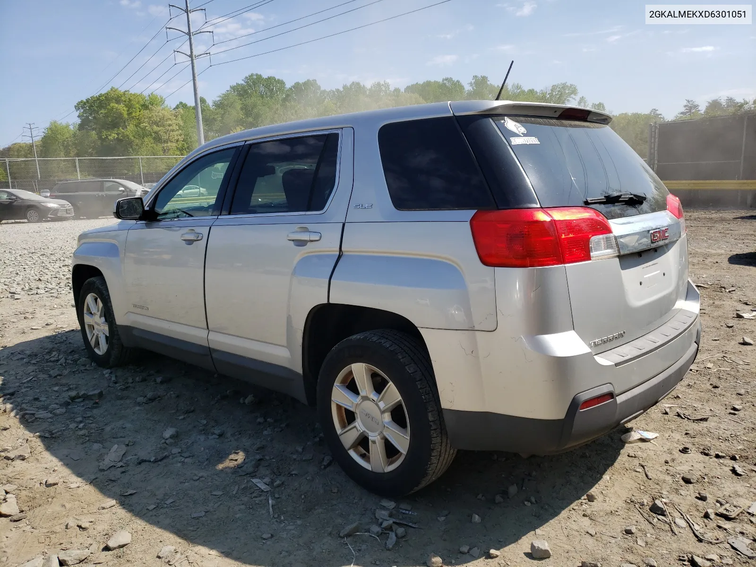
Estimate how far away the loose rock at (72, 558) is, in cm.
261.5
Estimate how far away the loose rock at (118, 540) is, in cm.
272.5
